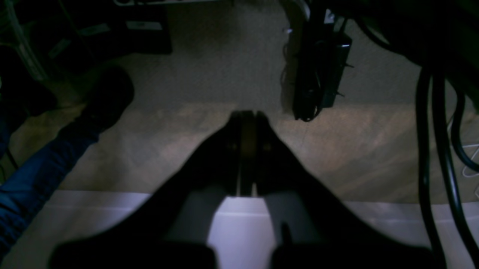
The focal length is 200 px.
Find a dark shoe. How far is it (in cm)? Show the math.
Location: (113, 92)
Edge pixels: (95, 123), (126, 72)
Size in the image = √((126 - 95)² + (123 - 72)²) = 60 px
Physical size ≈ 17.1 cm
Depth = focal length × physical size / size in the image = 200 × 17.1 / 60 = 57.0 cm
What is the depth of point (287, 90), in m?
0.609
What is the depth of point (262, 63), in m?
0.558
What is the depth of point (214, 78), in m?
0.593
